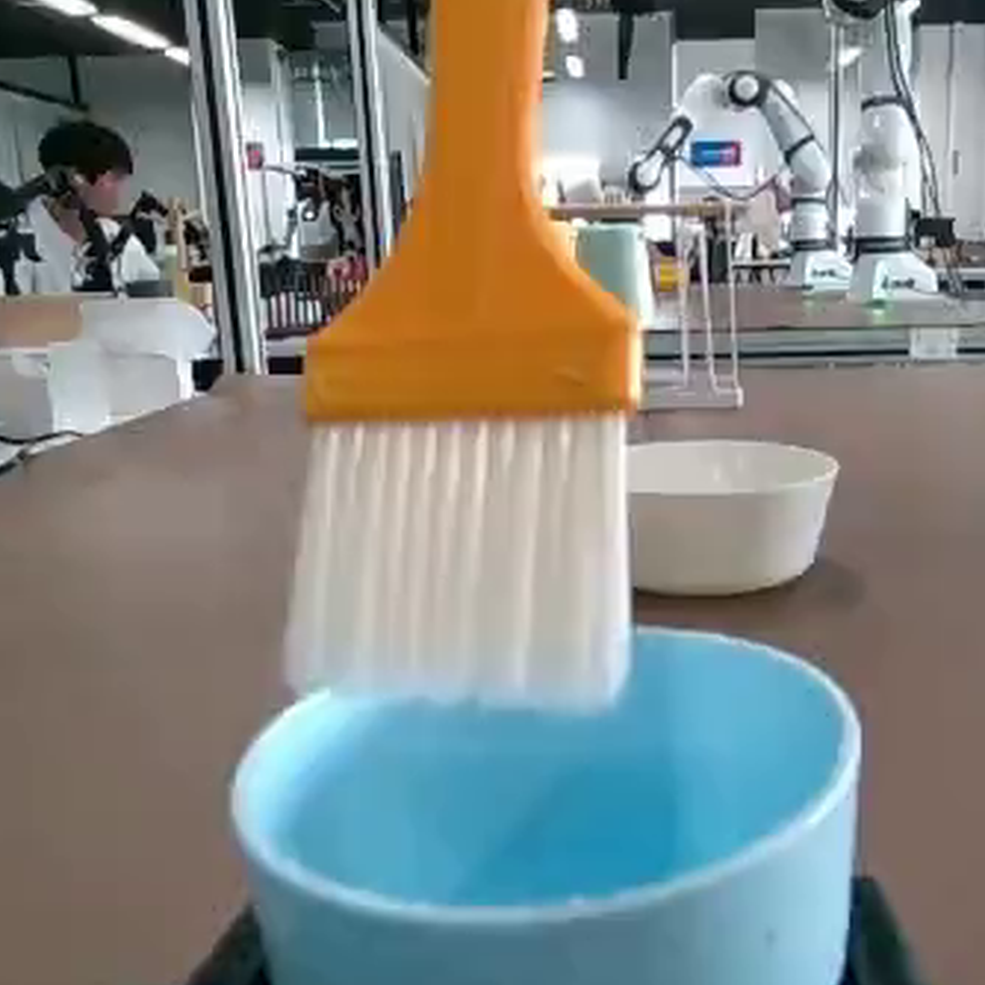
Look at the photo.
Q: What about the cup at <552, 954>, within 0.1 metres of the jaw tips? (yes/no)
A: yes
